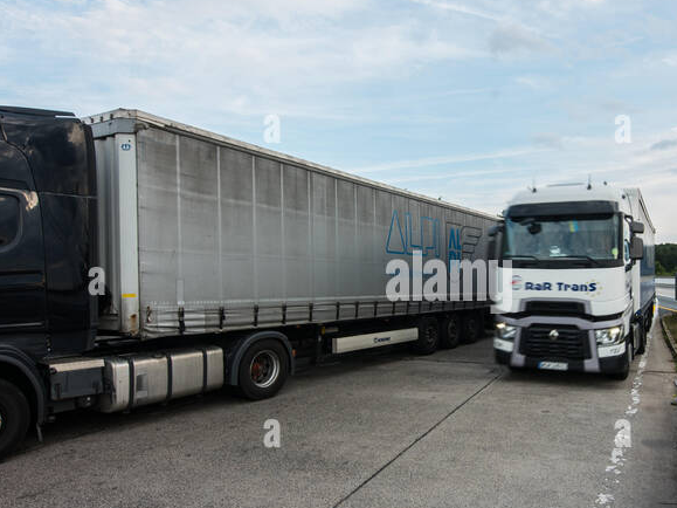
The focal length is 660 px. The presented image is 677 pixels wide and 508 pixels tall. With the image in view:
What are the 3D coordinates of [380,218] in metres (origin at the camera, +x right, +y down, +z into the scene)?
(0.90, -0.65, 13.16)

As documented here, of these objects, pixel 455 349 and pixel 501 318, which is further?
pixel 455 349

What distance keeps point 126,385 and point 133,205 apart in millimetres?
2031

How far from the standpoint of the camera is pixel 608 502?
16.4 ft

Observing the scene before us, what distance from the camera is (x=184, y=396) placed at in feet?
28.4

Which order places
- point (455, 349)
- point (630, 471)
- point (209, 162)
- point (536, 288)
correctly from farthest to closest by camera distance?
point (455, 349), point (536, 288), point (209, 162), point (630, 471)

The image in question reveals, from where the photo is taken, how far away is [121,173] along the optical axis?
8168 mm

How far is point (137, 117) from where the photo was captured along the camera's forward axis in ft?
27.0

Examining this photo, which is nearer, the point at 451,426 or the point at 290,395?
the point at 451,426

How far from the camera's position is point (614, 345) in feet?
33.1

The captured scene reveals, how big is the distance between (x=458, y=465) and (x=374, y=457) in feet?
2.89

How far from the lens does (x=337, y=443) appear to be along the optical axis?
7122mm

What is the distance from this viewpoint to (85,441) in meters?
7.61

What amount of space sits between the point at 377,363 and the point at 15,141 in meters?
8.34

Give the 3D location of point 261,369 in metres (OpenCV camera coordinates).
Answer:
(-1.08, 1.74, 9.95)

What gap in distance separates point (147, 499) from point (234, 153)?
16.8ft

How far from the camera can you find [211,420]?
8521 mm

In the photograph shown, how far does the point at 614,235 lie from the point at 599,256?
1.52ft

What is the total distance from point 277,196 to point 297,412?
328 cm

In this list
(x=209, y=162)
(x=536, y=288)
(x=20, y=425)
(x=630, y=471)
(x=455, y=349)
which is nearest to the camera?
(x=630, y=471)

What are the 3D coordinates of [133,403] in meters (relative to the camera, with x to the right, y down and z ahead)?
(-2.28, 1.75, 7.92)

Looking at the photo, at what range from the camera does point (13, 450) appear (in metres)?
7.24

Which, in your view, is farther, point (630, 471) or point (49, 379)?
point (49, 379)
